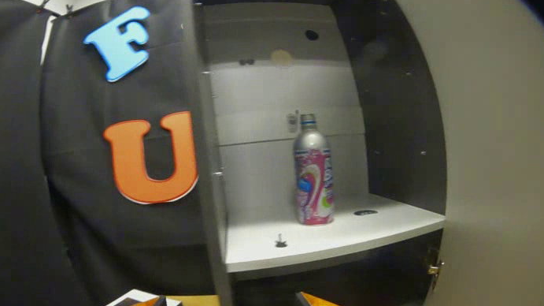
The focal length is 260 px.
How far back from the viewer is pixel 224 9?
21.47 inches

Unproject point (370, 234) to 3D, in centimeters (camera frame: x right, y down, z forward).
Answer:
(13.6, 11.7, 30.3)

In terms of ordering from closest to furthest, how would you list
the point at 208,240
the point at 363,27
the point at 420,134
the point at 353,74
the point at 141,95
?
the point at 208,240 < the point at 420,134 < the point at 363,27 < the point at 353,74 < the point at 141,95

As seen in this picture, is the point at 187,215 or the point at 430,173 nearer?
the point at 430,173

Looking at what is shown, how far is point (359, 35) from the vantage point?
1.663 ft

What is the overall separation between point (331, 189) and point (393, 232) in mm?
132

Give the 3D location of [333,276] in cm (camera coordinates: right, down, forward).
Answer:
(14.8, 30.3, 48.9)

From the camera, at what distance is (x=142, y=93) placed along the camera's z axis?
68.6 centimetres

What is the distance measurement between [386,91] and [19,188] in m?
0.976

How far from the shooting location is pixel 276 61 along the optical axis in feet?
1.847

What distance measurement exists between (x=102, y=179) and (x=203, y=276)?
46.6 cm

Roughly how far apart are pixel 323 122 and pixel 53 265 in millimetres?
914

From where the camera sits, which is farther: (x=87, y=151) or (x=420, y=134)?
(x=87, y=151)

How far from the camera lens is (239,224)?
0.421 m

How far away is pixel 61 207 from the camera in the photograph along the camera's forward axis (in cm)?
57.9

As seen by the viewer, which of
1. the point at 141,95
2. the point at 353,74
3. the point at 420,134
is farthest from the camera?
the point at 141,95

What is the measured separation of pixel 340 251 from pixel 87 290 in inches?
34.25

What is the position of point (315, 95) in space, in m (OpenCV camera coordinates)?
(0.104, -0.155, 0.574)

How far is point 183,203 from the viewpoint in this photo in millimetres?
665

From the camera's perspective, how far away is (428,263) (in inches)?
13.03

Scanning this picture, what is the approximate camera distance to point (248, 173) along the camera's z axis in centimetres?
54.1

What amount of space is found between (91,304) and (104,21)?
3.943 feet

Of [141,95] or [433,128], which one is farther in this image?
[141,95]
